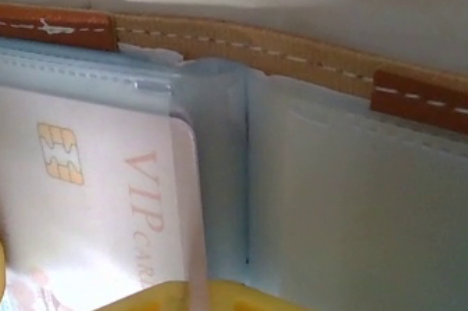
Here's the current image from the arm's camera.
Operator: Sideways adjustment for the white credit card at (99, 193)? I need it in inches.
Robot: About 0.7 inches left.
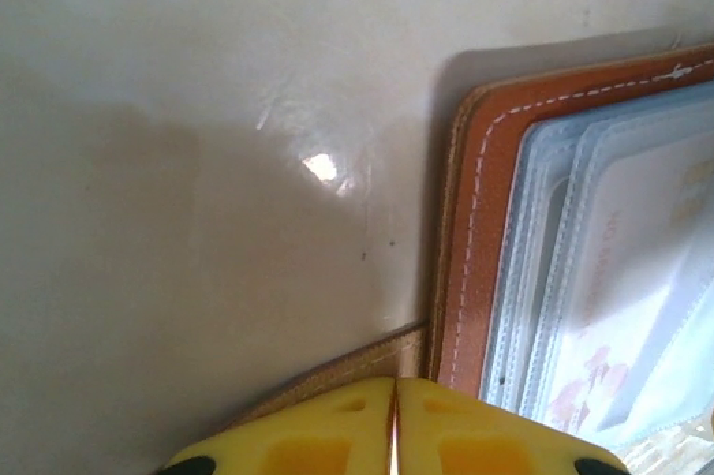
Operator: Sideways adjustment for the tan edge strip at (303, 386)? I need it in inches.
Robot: About 0.5 inches left.
